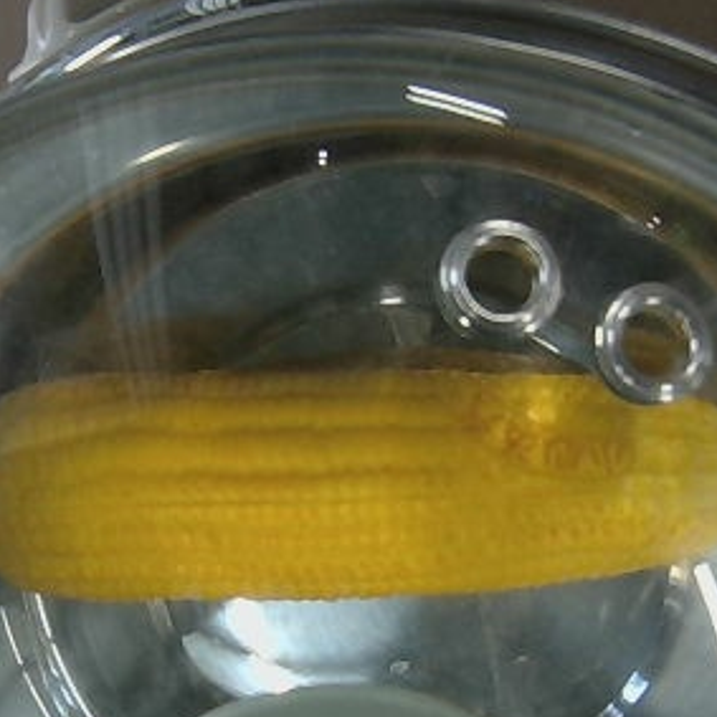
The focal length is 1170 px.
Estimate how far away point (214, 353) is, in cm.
23.4
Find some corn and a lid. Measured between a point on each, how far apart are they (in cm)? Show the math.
Corn: at (371, 480), depth ≈ 22.5 cm
Lid: at (472, 353), depth ≈ 23.0 cm
Difference across the image ≈ 3.2 cm
Depth difference = 23.0 - 22.5 = 0.5 cm
Straight-line distance = sqrt(difference across the image^2 + depth difference^2) = sqrt(3.2^2 + 0.5^2) = 3.2 cm
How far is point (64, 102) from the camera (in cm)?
17.8
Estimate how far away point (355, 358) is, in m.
0.231
